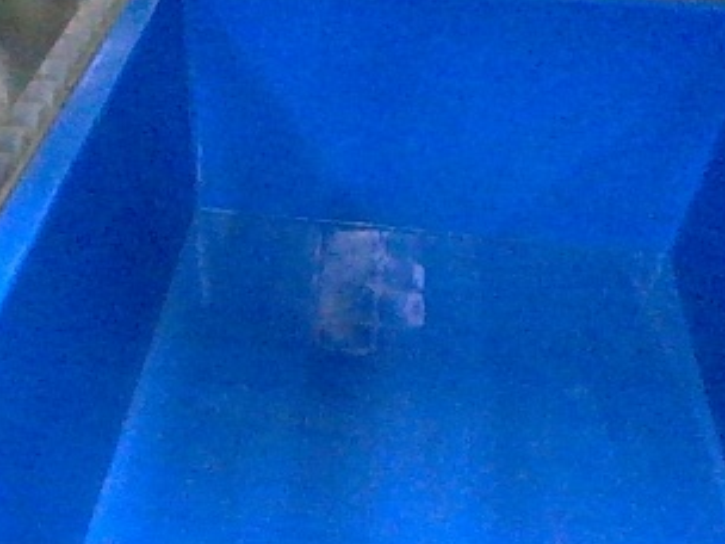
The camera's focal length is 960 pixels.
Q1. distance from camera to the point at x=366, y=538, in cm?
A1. 45.8 centimeters.

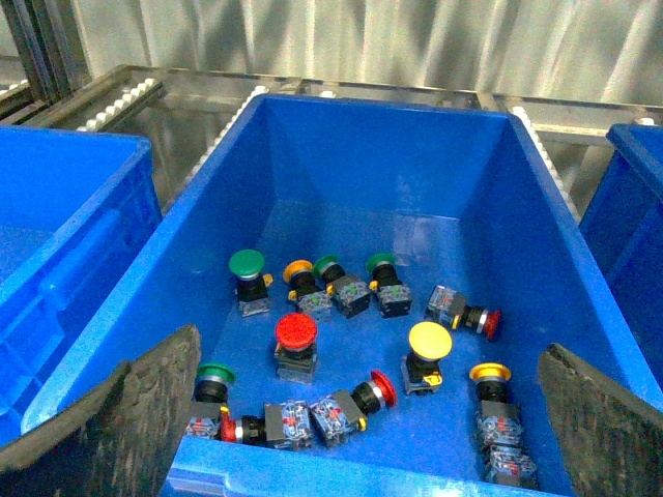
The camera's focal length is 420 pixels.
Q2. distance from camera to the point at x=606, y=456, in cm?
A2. 7.8 centimeters.

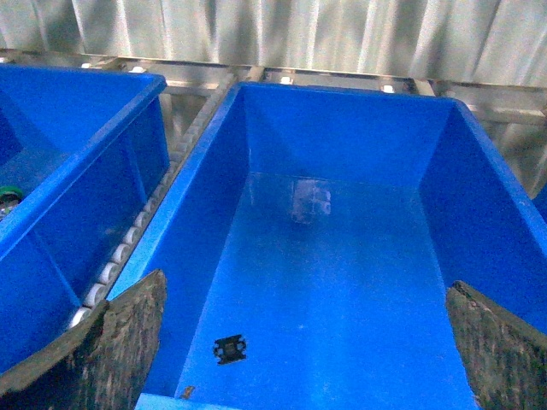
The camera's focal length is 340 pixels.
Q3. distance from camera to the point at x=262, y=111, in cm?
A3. 59.9 centimeters.

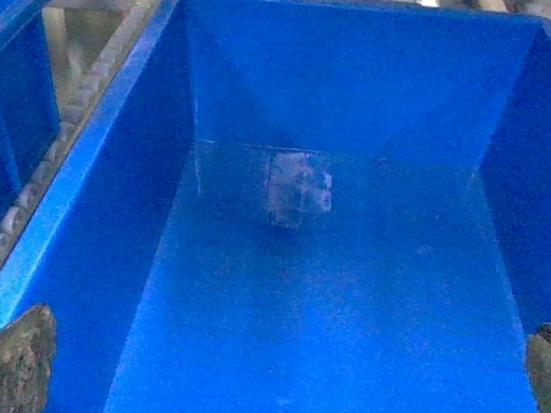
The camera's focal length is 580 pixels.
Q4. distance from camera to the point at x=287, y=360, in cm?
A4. 44.7 centimeters.

